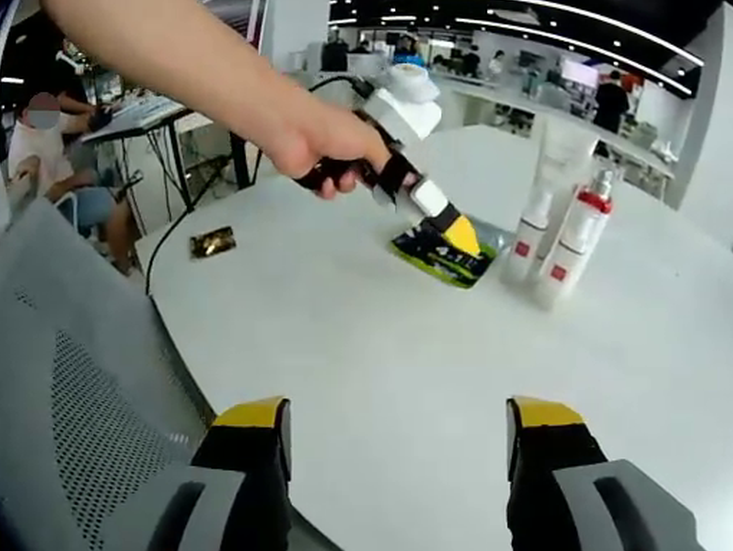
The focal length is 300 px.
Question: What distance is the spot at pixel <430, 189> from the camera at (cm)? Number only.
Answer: 26

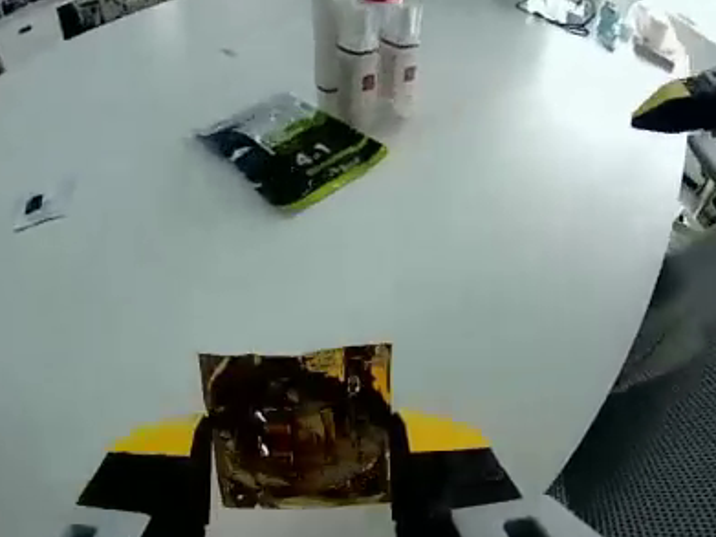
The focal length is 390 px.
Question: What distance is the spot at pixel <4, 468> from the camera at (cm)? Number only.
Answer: 14

